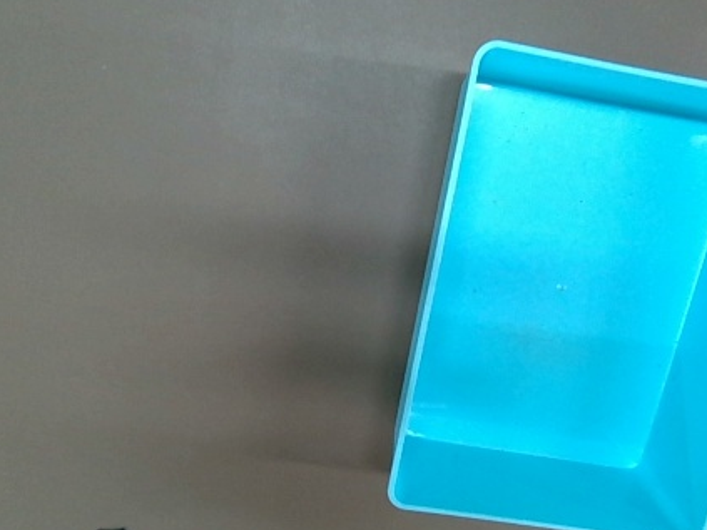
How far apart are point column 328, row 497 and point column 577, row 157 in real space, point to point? They're about 35.0 cm apart.
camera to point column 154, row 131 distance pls 49.9 cm or so.
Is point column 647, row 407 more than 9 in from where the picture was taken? Yes
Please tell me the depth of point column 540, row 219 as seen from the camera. 50.7 cm.
